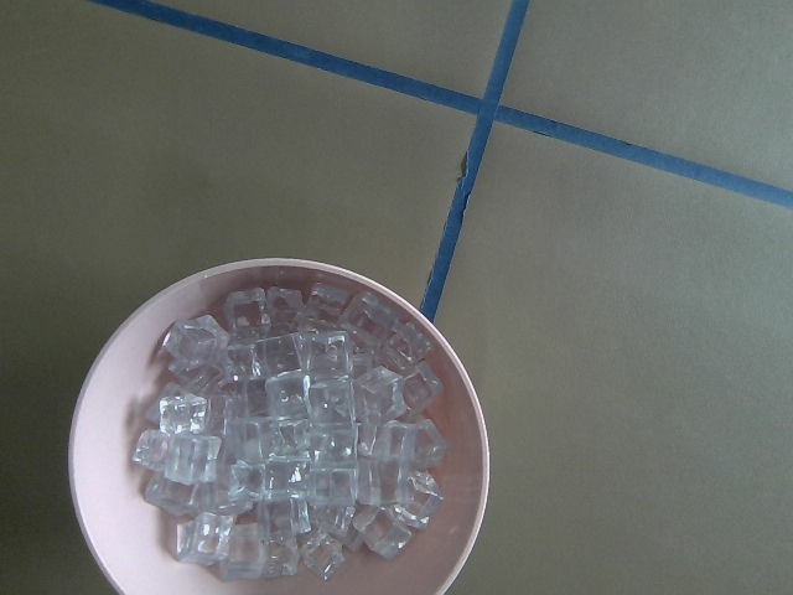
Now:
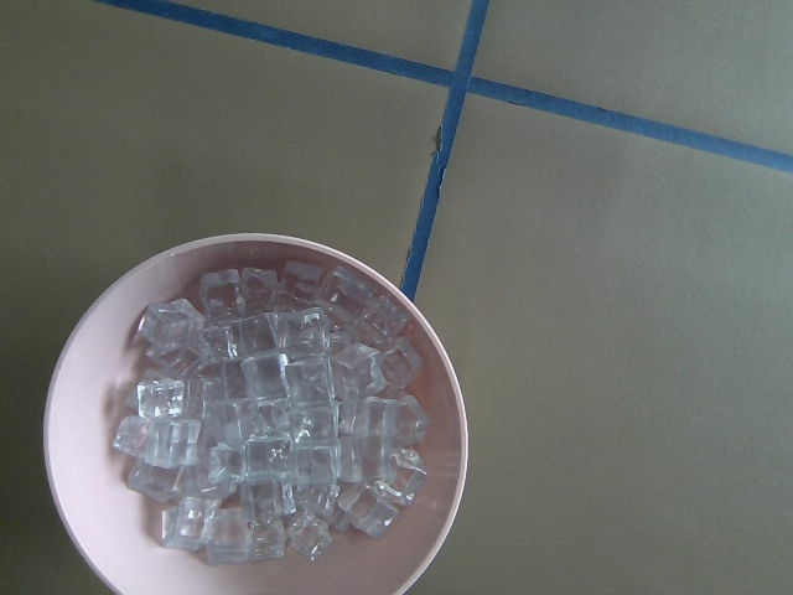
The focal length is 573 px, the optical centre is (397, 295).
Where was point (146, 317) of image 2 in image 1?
[172, 333]
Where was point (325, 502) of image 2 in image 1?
[341, 523]
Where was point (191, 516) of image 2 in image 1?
[207, 531]
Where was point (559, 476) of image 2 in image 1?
[568, 502]
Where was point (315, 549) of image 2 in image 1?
[328, 568]
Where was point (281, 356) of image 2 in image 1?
[305, 378]
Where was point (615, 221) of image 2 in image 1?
[634, 253]
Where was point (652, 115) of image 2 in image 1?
[675, 152]
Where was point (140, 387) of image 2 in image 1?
[163, 402]
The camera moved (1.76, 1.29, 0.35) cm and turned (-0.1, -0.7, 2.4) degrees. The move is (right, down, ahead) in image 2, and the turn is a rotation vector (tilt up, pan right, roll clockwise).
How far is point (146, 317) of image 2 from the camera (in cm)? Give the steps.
In image 1: (172, 333)
Lens distortion: small
With the camera's turn undone = (172, 333) rotated by (0.1, 0.7, -2.4) degrees = (182, 341)
Disparity in x = 182 - 146 = 36 px
Pixels from centre = 182 - 397 = -215 px
Depth = (focal length × move right - pixels from centre × move ahead) / disparity = (573 × 1.76 - (-215) × 0.35) / 36 = (1008.48 - (-75.25)) / 36 = 1083.73 / 36 = 30.1 cm
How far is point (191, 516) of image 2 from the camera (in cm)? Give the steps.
In image 1: (207, 531)
Lens distortion: small
With the camera's turn undone = (207, 531) rotated by (0.1, 0.7, -2.4) degrees = (225, 536)
Disparity in x = 225 - 191 = 34 px
Pixels from centre = 225 - 397 = -172 px
Depth = (focal length × move right - pixels from centre × move ahead) / disparity = (573 × 1.76 - (-172) × 0.35) / 34 = (1008.48 - (-60.2)) / 34 = 1068.68 / 34 = 31.4 cm
